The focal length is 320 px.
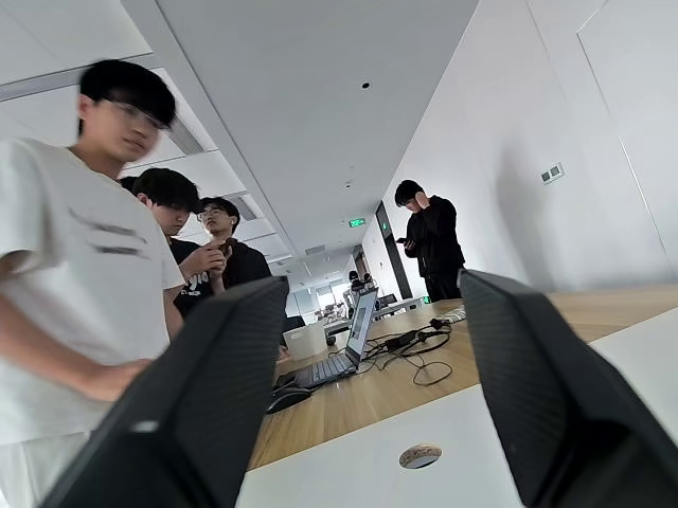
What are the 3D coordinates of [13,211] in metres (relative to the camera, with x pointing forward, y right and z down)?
(0.579, -0.615, -0.111)

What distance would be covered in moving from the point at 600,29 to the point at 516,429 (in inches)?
73.48

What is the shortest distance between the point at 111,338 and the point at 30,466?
25.5cm

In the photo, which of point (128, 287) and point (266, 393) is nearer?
point (266, 393)

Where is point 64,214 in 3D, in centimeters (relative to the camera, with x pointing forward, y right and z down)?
(65.6, -58.5, -11.8)

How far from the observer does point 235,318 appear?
0.224ft

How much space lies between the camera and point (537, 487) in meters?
0.06

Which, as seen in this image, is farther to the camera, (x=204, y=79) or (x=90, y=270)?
(x=204, y=79)

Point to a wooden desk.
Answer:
[371, 400]

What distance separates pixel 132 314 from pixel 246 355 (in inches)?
33.58

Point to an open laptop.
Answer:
(341, 358)

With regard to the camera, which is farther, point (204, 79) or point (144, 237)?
point (204, 79)

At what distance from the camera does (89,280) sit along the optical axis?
0.68 m

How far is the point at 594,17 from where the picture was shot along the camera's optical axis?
1.29m

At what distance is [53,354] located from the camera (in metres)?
0.58

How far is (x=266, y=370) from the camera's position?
0.274 ft

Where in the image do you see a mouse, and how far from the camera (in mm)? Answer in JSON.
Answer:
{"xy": [286, 398], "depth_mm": 855}

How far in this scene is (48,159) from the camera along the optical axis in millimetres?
665

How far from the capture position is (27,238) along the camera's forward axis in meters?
0.58

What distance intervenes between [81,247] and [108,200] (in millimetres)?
152
